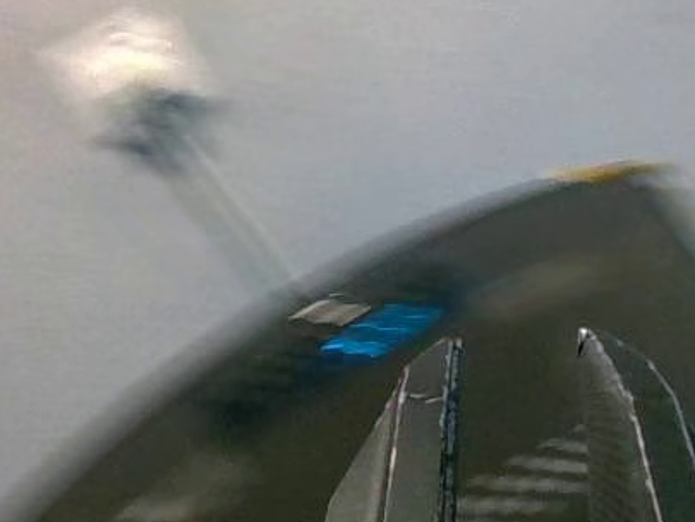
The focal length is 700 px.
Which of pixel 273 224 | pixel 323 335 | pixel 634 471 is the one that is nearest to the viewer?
pixel 634 471

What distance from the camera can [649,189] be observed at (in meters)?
0.411

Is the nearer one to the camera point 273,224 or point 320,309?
point 320,309

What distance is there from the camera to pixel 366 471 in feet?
0.276

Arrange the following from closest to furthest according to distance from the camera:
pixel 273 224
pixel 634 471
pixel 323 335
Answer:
pixel 634 471, pixel 323 335, pixel 273 224

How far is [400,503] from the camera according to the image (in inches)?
3.03

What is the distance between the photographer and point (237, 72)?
652 millimetres

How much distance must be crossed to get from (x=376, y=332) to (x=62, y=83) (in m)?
0.438

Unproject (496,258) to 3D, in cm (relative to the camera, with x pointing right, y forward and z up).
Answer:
(8.6, 39.6, 0.2)

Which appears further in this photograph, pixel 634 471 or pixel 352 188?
pixel 352 188

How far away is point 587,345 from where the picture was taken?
10.5 cm

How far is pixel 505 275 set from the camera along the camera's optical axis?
0.390 m

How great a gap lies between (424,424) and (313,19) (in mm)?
632

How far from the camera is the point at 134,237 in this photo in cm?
62.1

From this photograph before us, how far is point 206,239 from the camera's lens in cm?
61.4

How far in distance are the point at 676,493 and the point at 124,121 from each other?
2.093 ft

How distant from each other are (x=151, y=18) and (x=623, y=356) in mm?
663

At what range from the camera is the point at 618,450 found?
0.084 metres

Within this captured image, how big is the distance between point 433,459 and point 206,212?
21.96 inches

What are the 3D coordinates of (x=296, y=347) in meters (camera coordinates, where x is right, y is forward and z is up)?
(-0.028, 0.389, -0.047)

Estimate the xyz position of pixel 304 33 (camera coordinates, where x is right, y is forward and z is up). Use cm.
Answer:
(-4.0, 66.2, 21.4)

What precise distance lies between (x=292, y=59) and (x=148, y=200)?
18.3 centimetres
